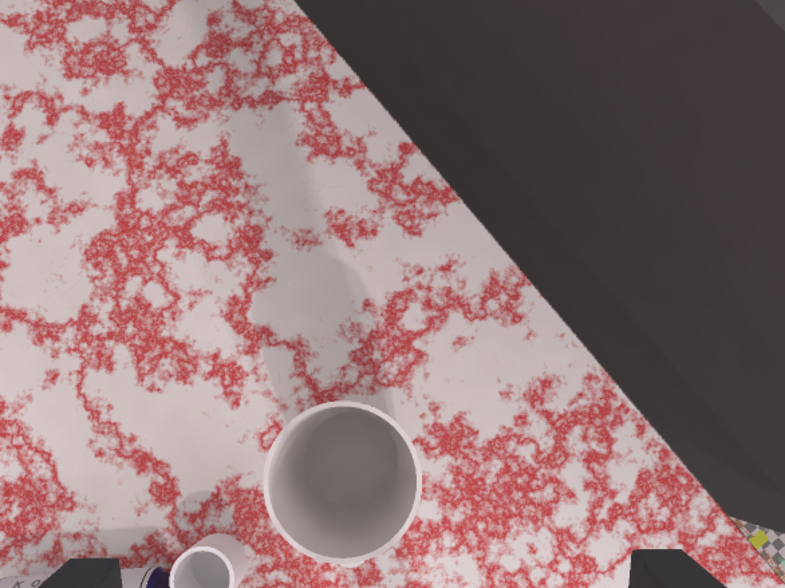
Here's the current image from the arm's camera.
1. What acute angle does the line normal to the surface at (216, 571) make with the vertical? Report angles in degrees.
0
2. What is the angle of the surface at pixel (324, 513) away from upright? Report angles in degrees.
4
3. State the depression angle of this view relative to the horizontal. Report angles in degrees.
79
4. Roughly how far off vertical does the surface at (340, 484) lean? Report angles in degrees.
90
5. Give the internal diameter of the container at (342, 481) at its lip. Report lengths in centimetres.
9
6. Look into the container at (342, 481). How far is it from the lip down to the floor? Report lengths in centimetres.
14
